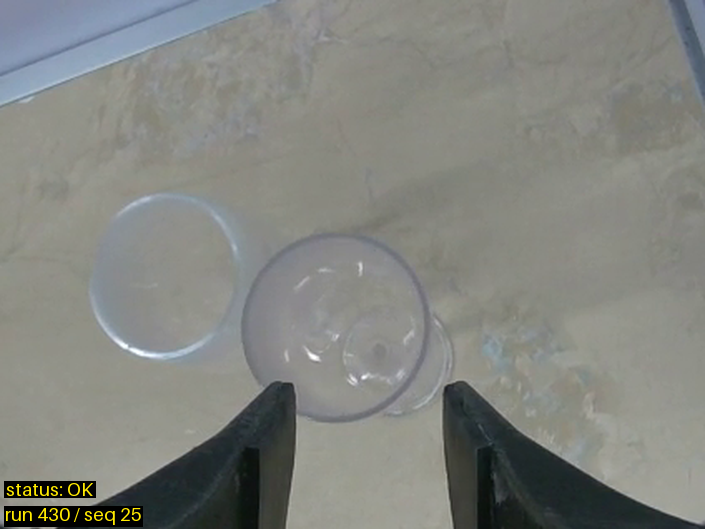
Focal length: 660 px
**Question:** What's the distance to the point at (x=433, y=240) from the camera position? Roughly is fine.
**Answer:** Approximately 39 cm.

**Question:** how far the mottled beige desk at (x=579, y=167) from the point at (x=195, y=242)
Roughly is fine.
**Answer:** 25 cm or so.

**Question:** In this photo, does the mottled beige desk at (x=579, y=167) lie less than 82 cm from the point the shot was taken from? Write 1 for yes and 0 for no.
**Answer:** 1

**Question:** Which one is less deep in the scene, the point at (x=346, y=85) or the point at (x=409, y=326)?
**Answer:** Looks like the point at (x=409, y=326).

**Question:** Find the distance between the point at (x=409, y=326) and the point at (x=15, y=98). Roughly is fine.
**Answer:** About 40 cm, straight-line.

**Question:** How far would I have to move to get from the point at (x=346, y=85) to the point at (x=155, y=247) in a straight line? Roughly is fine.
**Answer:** It's about 22 cm.

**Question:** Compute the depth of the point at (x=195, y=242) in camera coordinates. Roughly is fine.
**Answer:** 23 cm.

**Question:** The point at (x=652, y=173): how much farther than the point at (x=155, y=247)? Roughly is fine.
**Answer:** The gap is 14 cm.

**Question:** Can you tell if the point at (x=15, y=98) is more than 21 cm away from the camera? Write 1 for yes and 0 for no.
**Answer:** 1

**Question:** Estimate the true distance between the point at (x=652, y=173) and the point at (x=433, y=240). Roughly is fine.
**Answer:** Close to 13 cm.

